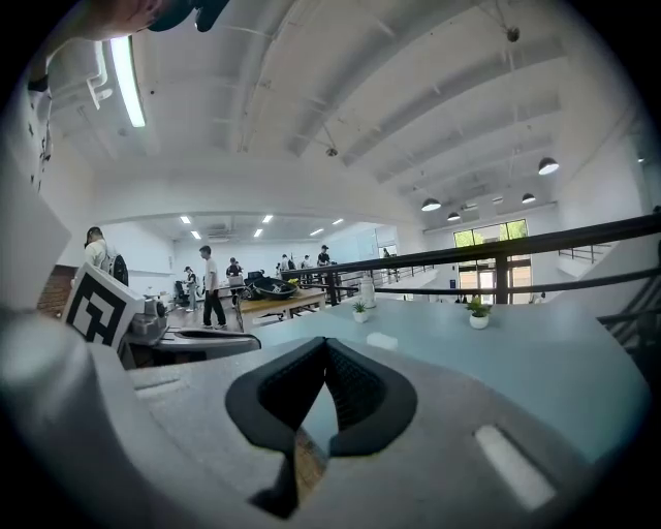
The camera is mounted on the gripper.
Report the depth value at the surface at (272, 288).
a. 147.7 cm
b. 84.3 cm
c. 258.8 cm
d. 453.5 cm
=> a.
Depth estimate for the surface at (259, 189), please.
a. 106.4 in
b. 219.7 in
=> a.
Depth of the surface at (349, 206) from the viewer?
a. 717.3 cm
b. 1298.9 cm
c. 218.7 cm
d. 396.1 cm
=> d.
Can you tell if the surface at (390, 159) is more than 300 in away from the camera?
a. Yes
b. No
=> b.
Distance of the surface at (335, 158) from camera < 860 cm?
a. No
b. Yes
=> b.
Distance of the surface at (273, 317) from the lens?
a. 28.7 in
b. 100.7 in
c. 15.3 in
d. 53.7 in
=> b.
